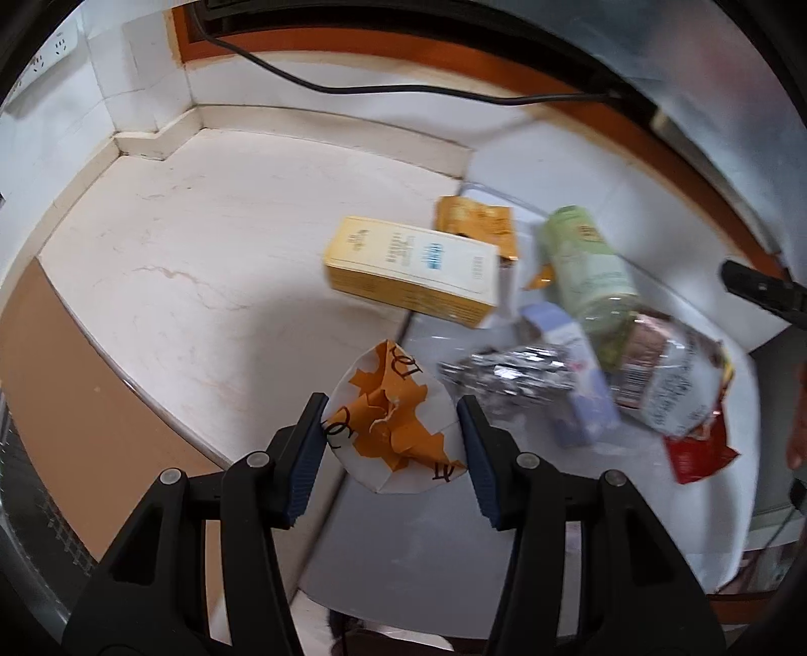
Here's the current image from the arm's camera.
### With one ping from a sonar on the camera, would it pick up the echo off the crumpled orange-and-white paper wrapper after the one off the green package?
no

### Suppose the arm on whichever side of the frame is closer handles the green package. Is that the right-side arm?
yes

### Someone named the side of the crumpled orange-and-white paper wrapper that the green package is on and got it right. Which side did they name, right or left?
right

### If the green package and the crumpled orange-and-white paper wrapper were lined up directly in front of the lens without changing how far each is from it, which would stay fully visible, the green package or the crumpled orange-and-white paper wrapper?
the crumpled orange-and-white paper wrapper

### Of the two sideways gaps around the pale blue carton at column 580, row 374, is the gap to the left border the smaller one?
no

